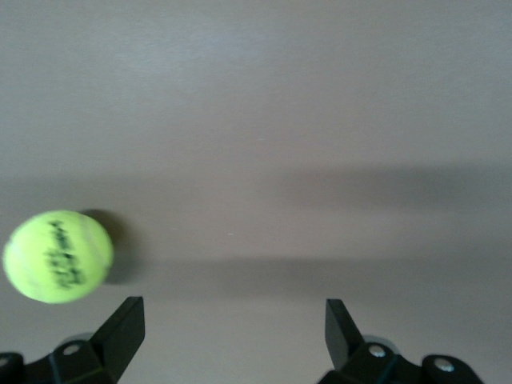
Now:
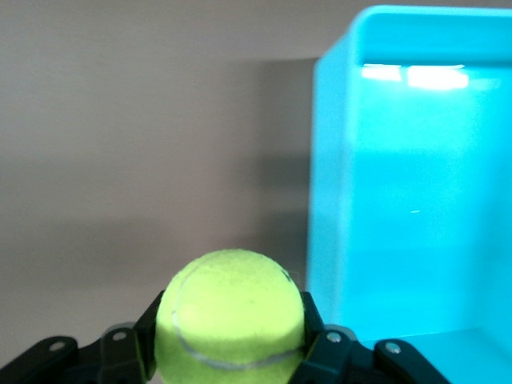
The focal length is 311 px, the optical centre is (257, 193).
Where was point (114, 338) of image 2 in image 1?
on the gripper
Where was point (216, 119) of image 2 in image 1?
out of view
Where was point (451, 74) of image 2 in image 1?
out of view
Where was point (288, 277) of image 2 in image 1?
moved
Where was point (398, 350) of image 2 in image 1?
on the gripper
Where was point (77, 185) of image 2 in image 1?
[342, 14]
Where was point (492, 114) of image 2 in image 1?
out of view
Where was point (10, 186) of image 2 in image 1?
[256, 18]
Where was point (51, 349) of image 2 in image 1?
on the gripper
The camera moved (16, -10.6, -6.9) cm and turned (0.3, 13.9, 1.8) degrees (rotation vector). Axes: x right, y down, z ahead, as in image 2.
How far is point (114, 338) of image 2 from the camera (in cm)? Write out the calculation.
Match in image 1: it moves with the camera, so can't triangulate
Estimated depth ≈ 11.1 cm
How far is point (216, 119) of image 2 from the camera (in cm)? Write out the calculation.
Match in image 1: out of view, so can't triangulate
Estimated depth ≈ 27.3 cm
